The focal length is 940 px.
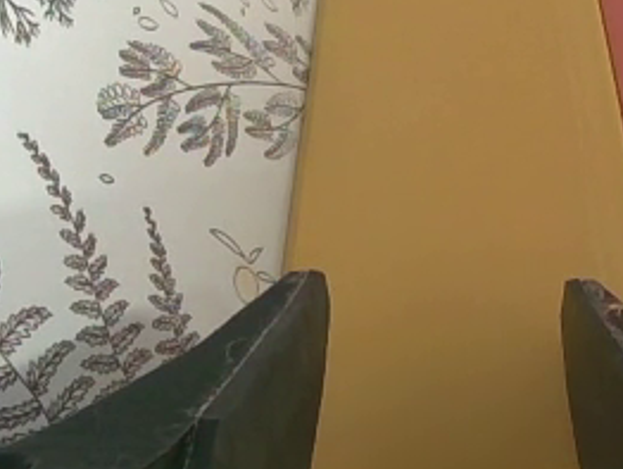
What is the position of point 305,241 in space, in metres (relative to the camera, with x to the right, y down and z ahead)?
(-0.001, 0.001, 0.197)

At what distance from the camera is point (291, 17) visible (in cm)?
24.3

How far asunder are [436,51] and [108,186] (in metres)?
0.086

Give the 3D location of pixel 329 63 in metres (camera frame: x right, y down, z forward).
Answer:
(0.005, -0.042, 0.229)

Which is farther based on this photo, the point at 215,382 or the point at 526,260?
the point at 526,260

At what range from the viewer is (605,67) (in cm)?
17.9

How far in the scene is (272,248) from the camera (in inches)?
7.99

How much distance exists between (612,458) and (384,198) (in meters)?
0.095

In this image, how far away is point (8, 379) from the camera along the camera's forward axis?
0.430ft

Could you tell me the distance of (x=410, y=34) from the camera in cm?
21.9

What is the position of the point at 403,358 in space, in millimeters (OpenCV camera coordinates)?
(16, 21, 164)

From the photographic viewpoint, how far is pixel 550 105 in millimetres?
181

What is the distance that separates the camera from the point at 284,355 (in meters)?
0.118

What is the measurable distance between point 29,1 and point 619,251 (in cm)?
10.5

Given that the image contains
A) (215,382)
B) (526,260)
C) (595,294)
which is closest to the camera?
(215,382)

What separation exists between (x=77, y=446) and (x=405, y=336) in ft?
0.294

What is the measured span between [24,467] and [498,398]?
0.292 ft

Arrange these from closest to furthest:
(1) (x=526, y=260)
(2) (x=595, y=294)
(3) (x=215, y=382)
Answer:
(3) (x=215, y=382), (2) (x=595, y=294), (1) (x=526, y=260)

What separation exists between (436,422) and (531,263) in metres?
0.032

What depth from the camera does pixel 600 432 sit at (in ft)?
0.365

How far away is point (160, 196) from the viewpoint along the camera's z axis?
6.78 inches

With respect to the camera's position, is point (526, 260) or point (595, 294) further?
point (526, 260)
